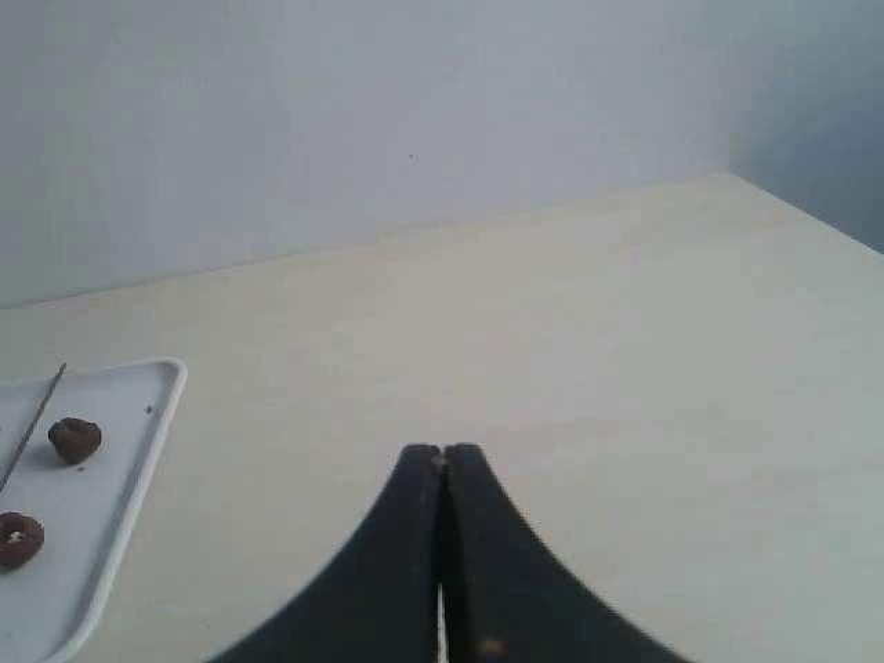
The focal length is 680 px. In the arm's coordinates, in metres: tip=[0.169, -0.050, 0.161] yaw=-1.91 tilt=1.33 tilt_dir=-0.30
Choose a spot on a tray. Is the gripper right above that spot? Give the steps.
Tray: pixel (87, 504)
Where the gripper would land: below the image
Gap right in the image ≈ -0.230 m
Gap up in the image ≈ 0.186 m
Image right, in the arm's axes = (cos(yaw), sin(yaw)) = (cos(-1.91), sin(-1.91)) = (-0.333, -0.943)
Image up, in the arm's axes = (-sin(yaw), cos(yaw)) = (0.943, -0.333)
Move = gap right × image right + gap up × image up = -0.230 × (-0.333, -0.943) + 0.186 × (0.943, -0.333) = (0.252, 0.155) m
Goal = tip + move = (0.169, -0.050) + (0.252, 0.155) = (0.421, 0.105) m
Length of the move = √(0.252² + 0.155²) = 0.296 m
Lined up (within 0.02 m)? 0.296 ≥ 0.02, so no
